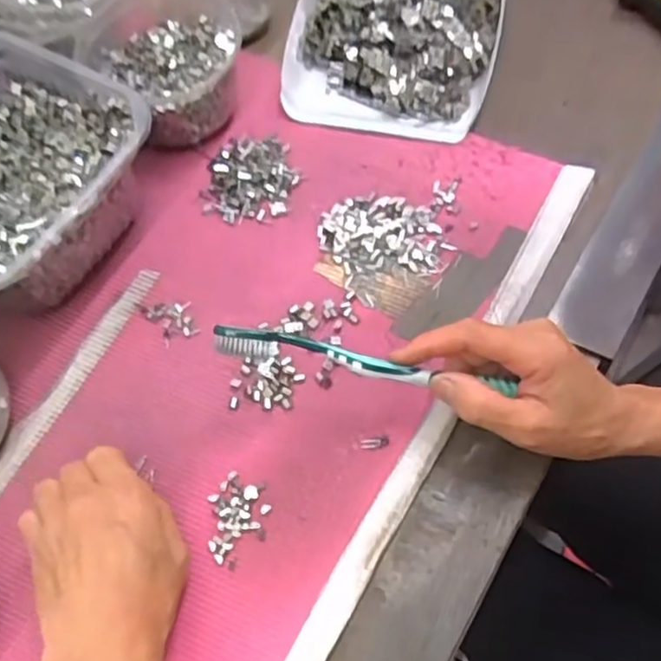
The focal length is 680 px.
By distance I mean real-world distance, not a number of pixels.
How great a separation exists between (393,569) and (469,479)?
72 mm

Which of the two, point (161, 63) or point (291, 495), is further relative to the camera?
point (161, 63)

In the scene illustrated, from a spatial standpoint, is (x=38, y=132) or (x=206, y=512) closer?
(x=206, y=512)

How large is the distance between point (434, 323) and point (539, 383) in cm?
10.4

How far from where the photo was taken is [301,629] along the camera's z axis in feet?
1.169

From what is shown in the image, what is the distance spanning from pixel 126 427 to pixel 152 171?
8.04 inches

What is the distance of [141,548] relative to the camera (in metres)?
0.327

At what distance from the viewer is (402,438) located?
1.333 feet

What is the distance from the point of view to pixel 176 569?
33.6 cm

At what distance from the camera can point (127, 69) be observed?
0.552 m

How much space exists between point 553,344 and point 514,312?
0.091m

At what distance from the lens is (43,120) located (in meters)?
0.503

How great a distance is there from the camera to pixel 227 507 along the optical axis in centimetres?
39.1

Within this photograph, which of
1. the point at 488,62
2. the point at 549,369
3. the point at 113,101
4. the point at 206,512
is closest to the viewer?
the point at 549,369

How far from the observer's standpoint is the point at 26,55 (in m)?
0.501

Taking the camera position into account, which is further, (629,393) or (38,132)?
(38,132)

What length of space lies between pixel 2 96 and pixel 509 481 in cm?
43.4

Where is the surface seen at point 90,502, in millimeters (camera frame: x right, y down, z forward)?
(-121, 88, 338)

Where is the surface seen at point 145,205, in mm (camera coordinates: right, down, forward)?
(-132, -85, 517)

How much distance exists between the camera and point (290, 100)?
551 millimetres

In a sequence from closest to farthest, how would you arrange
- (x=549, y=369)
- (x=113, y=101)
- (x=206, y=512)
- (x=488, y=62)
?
(x=549, y=369)
(x=206, y=512)
(x=113, y=101)
(x=488, y=62)

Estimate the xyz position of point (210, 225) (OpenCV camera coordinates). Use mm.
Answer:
(-85, -70, 505)

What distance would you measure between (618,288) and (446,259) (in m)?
0.116
